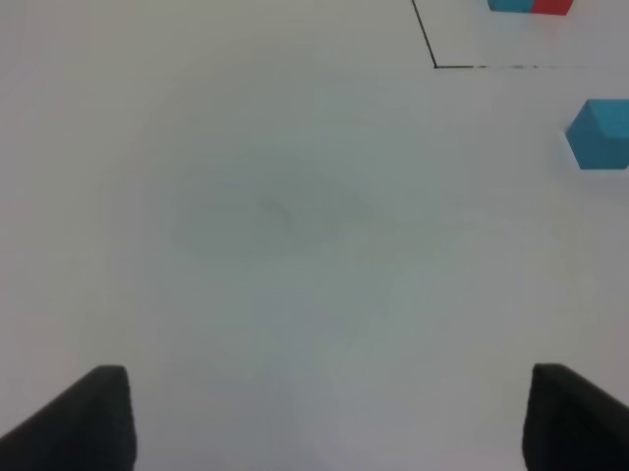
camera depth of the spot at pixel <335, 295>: 38.1 cm.
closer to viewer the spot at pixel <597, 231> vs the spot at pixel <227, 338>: The spot at pixel <227, 338>.
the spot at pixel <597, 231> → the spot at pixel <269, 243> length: 23.8 cm.
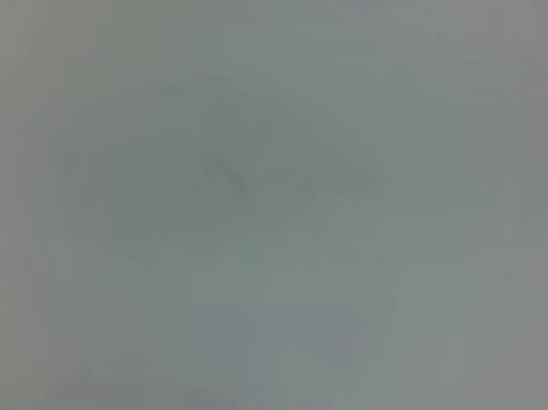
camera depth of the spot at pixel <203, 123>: 43.5 cm.
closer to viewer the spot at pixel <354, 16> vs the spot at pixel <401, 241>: The spot at pixel <401, 241>.
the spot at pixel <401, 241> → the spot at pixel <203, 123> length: 11.5 cm.
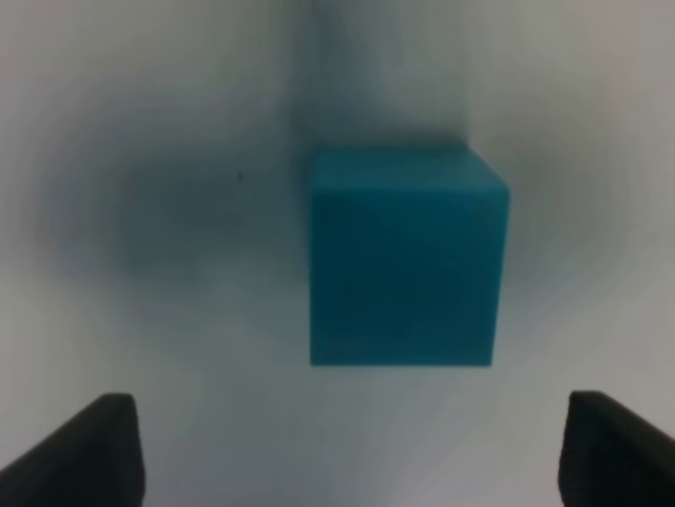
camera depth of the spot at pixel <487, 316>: 14.1 cm.
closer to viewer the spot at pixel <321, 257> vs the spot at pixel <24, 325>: The spot at pixel <321, 257>.
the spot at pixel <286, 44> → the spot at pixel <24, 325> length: 10.5 cm.
